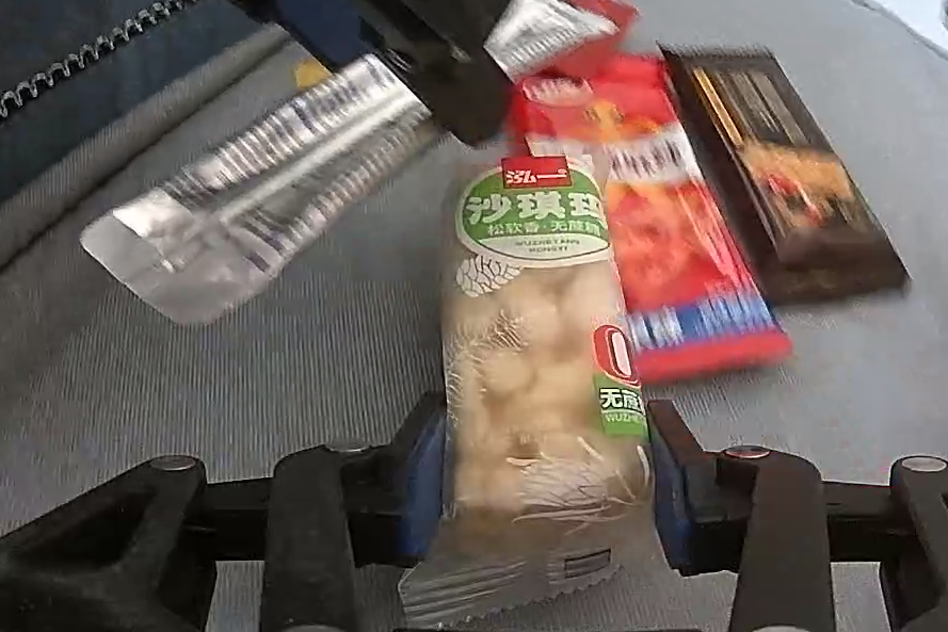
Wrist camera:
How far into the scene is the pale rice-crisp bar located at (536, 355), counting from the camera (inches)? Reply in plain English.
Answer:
The distance from the camera to the pale rice-crisp bar located at (536, 355) is 5.2 in.
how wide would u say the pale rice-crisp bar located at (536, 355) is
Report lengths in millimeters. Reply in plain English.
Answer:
The real width of the pale rice-crisp bar located at (536, 355) is roughly 33 mm.
